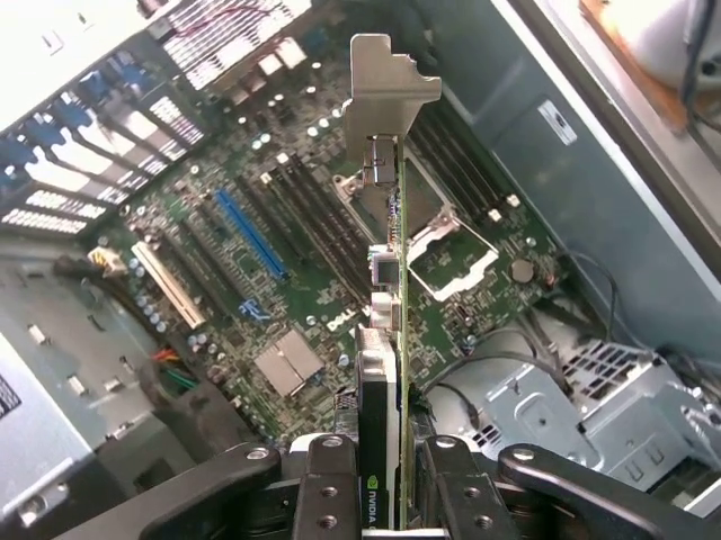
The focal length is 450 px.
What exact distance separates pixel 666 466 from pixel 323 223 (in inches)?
12.42

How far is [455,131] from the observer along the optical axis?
38.8cm

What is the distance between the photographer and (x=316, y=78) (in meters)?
0.387

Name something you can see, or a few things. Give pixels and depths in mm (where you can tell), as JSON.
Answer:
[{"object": "gpu", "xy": [390, 338]}, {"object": "motherboard", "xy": [283, 270], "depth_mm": 377}]

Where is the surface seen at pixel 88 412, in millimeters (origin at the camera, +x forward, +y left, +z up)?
(254, 157, -79)

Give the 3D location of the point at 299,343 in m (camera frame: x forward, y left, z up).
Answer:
(0.376, 0.051, -0.058)

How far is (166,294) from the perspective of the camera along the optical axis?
0.369 m

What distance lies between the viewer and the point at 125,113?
0.917 feet

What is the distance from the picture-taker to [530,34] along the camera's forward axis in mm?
242

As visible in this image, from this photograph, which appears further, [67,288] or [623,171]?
[67,288]

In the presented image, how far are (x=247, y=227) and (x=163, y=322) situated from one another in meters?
0.108

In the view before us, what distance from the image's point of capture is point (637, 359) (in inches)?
12.97

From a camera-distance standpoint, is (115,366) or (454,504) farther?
(115,366)

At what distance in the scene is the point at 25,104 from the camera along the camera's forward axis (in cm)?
23.3

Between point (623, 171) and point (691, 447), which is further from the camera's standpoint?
point (691, 447)

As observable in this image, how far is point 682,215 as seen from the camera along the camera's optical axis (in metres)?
0.244

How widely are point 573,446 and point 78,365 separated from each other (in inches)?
13.21

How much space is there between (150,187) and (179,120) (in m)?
0.084
